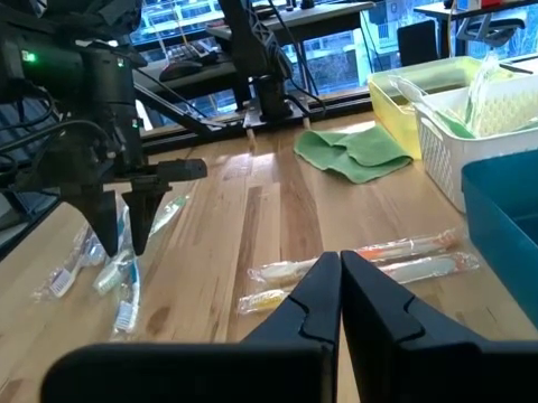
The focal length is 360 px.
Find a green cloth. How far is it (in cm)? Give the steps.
Pixel: (363, 155)
Edges: (305, 159), (404, 151)
Size in the image = sqrt((404 - 305)**2 + (159 - 151)**2) = 99 px
Actual size ~ 14.5 cm
Distance from the camera = focal length * actual size / size in the image = 360 * 14.5 / 99 = 52.7 cm
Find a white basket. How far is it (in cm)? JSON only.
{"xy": [525, 96], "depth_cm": 43.6}
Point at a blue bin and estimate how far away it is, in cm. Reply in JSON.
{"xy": [528, 188], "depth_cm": 32.8}
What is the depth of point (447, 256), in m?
0.31
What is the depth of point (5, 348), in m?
0.32
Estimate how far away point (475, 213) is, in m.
0.30
